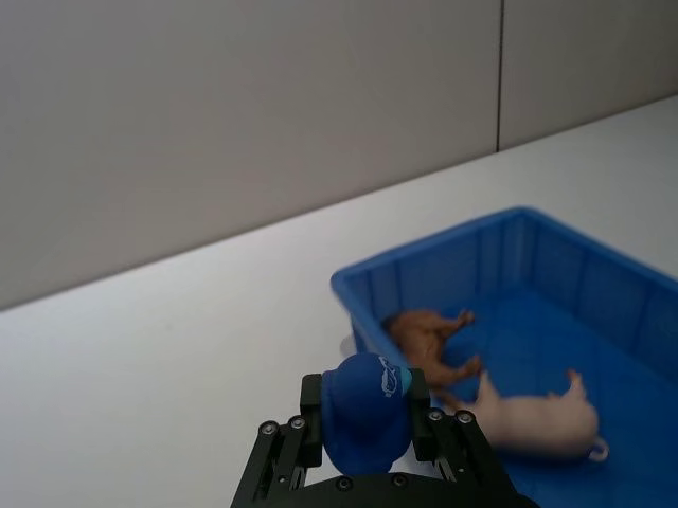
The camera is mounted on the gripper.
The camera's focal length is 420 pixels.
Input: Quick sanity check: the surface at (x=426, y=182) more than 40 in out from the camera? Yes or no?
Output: No
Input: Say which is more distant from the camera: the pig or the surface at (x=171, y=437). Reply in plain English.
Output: I think the surface at (x=171, y=437).
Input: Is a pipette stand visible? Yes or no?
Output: No
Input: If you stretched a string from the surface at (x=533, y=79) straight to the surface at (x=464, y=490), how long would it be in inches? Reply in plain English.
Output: I'd say 25.0 in.
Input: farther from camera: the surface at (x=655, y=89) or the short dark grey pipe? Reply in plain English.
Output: No short dark grey pipe in view, so I can't say.
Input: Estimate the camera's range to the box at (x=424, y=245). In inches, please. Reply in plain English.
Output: It's about 12.4 in away.
